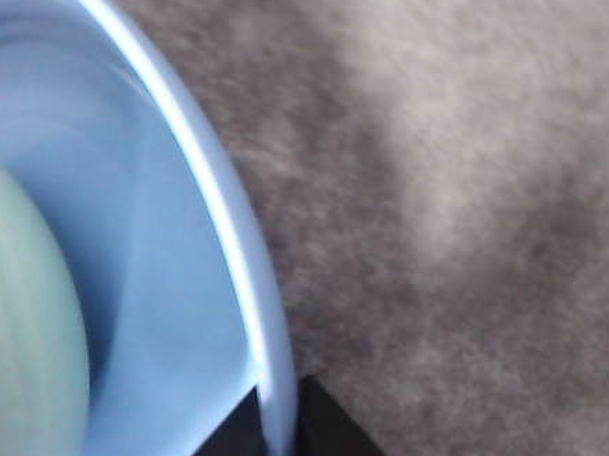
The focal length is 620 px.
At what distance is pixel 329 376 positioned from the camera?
120mm

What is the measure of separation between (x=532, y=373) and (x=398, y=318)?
2.3cm

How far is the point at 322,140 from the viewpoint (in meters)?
0.116

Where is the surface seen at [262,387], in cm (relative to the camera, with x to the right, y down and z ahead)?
(-0.7, 2.6, 9.9)

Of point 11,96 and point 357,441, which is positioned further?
point 11,96

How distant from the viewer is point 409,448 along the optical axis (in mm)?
112

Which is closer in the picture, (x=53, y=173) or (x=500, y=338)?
(x=500, y=338)

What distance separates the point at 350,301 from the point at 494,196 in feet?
0.107

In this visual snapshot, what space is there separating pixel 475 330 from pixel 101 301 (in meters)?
0.089

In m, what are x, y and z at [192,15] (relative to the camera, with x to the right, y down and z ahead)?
(-0.023, -0.043, 0.129)

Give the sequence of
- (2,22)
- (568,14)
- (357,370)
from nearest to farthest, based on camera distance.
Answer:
(568,14) → (357,370) → (2,22)

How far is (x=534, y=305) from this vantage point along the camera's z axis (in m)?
0.099

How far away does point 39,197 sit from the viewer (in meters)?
0.156

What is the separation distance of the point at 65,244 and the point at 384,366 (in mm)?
86

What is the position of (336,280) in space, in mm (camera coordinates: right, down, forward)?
(6, 10, 117)

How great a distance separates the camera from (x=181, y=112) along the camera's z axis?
0.339 ft

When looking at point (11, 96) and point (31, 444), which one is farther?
point (11, 96)

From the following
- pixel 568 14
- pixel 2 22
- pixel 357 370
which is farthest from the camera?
pixel 2 22

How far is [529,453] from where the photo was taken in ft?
0.331

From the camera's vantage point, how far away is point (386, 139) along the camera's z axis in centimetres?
11.0

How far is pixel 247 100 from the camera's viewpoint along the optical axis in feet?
0.406

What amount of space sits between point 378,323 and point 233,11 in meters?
0.066
